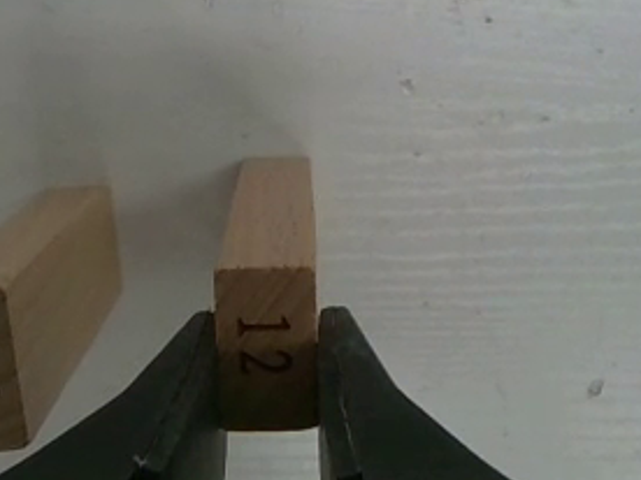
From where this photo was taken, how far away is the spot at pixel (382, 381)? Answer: I'd estimate 109 millimetres.
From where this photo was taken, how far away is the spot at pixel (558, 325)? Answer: I'd estimate 207 millimetres.
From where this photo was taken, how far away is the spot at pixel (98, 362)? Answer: I'd estimate 206 millimetres.
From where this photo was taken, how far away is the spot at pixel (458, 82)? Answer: I'd estimate 193 millimetres.
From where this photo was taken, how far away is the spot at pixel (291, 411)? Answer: I'd estimate 132 millimetres.
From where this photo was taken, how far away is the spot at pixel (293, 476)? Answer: I'd estimate 214 millimetres.
